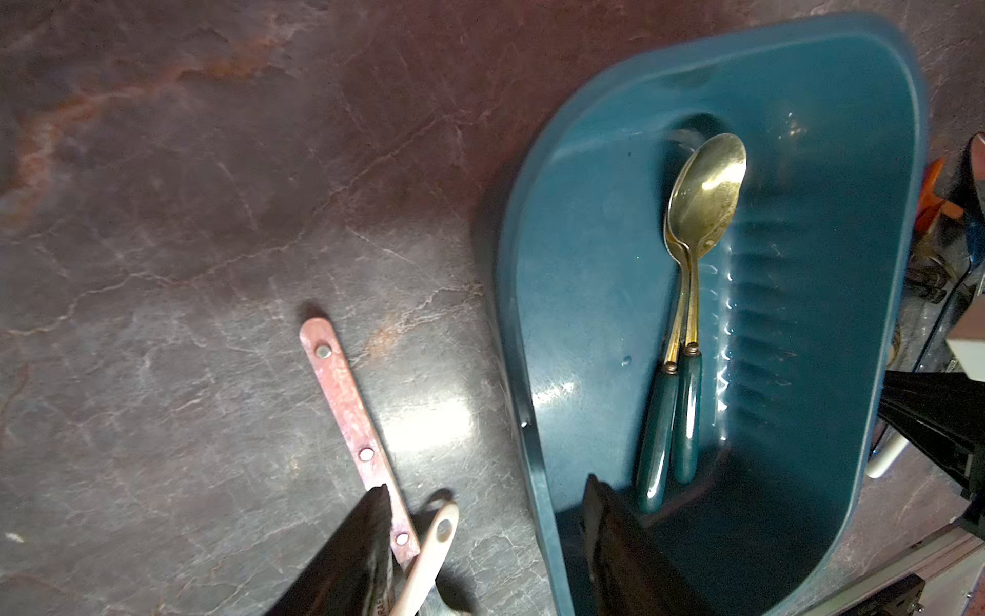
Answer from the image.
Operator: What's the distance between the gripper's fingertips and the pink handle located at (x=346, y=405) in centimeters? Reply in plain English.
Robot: approx 7.3 cm
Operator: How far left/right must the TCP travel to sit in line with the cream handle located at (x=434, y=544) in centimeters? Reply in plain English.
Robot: About 2.6 cm to the left, I think.
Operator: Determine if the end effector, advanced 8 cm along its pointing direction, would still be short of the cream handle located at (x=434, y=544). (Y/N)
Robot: N.
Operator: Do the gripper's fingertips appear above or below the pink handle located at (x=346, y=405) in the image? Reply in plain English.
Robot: In the image, the gripper's fingertips are below the pink handle located at (x=346, y=405).
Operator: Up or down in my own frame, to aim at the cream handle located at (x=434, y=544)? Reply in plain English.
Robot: I'd say down.
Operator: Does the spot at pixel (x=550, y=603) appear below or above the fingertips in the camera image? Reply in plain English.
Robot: The spot at pixel (x=550, y=603) appears below the fingertips in the camera image.
